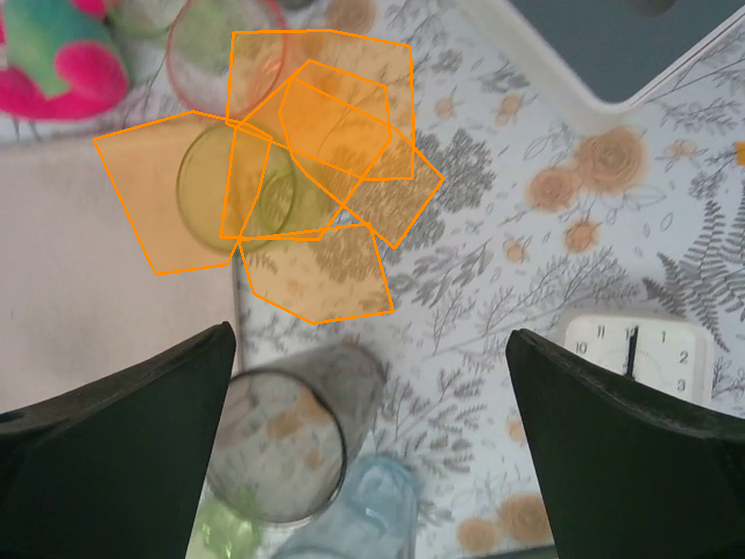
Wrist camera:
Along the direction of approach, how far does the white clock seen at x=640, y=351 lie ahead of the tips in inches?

2.7 inches.

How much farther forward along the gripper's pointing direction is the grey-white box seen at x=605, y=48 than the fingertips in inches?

7.5 inches.

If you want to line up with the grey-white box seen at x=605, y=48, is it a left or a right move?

Right.

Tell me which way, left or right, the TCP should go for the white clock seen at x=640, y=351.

Right.

